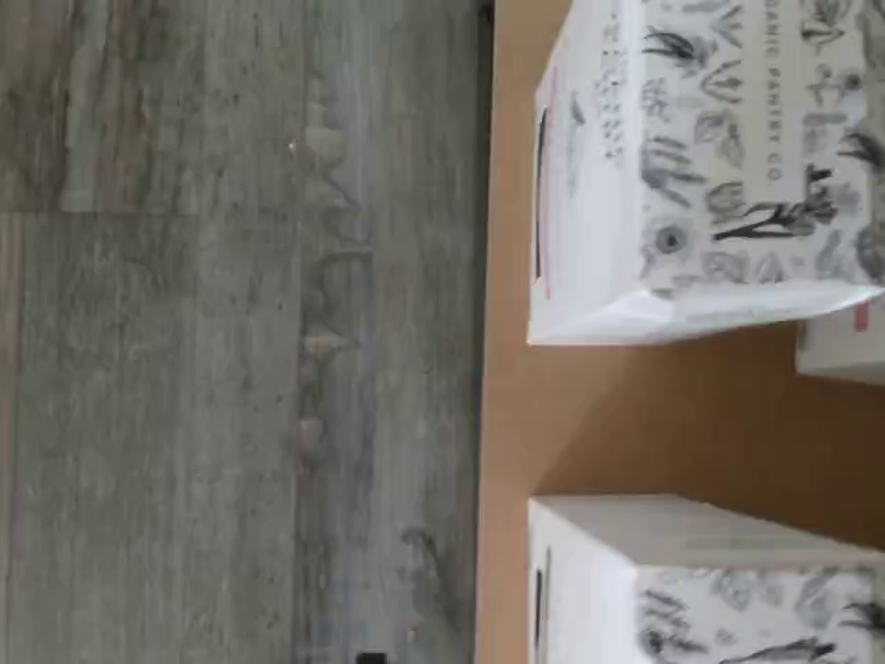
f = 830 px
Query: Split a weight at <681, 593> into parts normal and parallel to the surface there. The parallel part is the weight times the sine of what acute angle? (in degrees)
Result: 9°.
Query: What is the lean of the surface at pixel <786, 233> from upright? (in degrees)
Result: 86°.
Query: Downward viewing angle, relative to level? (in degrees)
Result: 84°.
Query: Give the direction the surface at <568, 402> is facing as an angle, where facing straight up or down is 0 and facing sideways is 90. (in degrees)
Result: 0°.
